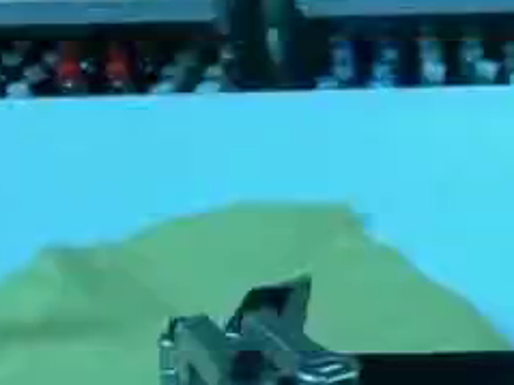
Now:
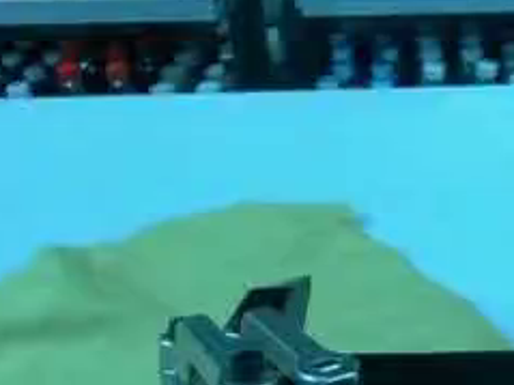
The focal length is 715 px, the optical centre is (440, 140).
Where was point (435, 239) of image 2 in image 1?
[486, 195]
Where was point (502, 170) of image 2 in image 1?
out of view
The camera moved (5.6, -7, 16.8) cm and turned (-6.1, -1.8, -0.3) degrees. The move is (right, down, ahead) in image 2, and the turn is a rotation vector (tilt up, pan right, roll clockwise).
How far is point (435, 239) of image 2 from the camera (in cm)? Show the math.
Same point in image 1: (486, 195)
Lens distortion: small
Without the rotation = (486, 195) rotated by (6.1, 1.8, 0.3) degrees = (508, 119)
Shift in y = 119 - 239 = -120 px
Pixels from centre = 119 - 140 = -21 px
Depth = (focal length * move down - pixels from centre * move ahead) / shift = (715 * (-7) - (-21) * 16.8) / (-120) = (-5005 - (-352.8)) / (-120) = -4652.2 / (-120) = 38.8 cm
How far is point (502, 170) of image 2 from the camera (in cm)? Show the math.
Same point in image 1: out of view, so can't triangulate
Depth ≈ 45.3 cm
